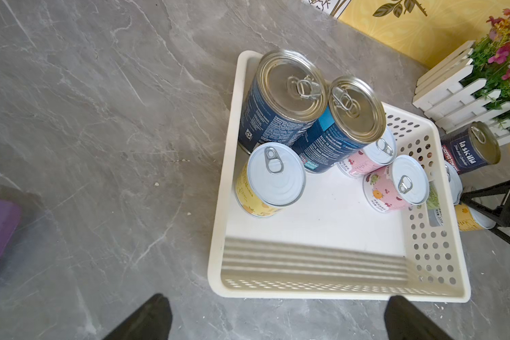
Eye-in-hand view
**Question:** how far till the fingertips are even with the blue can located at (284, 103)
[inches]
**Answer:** Roughly 7.3 inches ahead of the tips.

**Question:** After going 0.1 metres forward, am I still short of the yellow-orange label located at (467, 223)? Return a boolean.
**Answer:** true

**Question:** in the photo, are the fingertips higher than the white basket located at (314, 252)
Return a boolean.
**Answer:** False.

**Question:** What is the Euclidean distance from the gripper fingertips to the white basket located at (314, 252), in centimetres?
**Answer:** That's about 23.9 centimetres.

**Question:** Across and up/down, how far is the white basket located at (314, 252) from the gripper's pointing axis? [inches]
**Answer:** The sideways and vertical offset from the gripper's axis to the white basket located at (314, 252) is 2.3 inches right and 5.7 inches down.

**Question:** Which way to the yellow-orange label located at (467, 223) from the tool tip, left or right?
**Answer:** That's right.

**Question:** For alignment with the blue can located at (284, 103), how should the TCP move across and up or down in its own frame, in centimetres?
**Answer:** To center the blue can located at (284, 103) on the tool axis, the gripper moves 1.2 centimetres right and 4.6 centimetres up.

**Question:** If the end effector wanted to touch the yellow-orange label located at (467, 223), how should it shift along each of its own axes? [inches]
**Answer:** Shift 13.1 inches right, 6.0 inches down and 9.9 inches forward.

